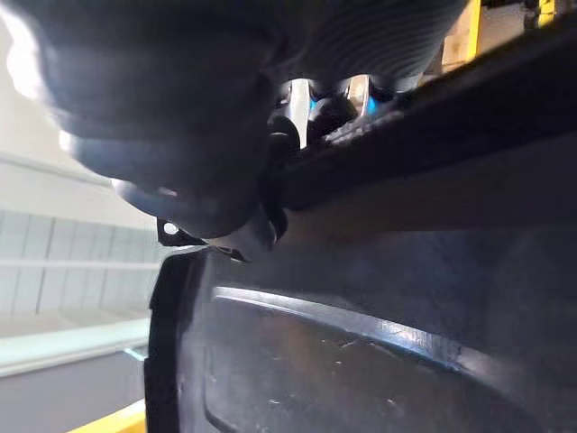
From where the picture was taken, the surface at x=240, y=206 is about 2.5 in away.
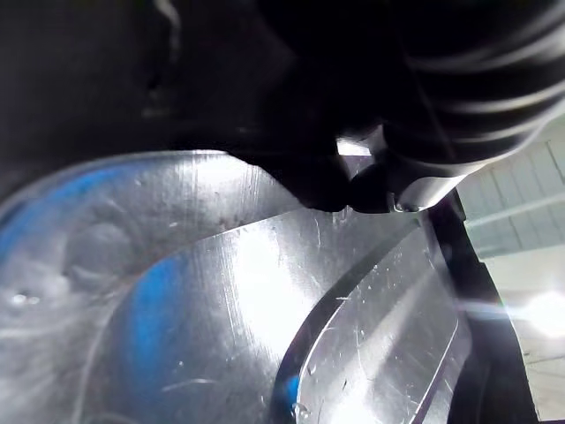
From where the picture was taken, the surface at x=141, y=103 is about 2.9 in away.
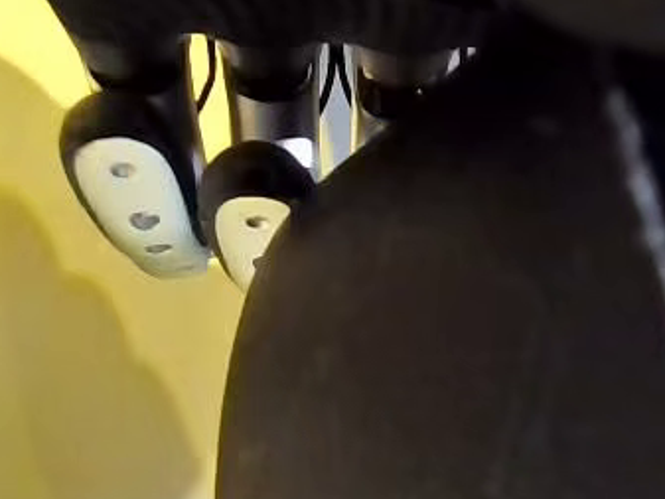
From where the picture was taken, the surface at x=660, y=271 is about 1.5 in away.
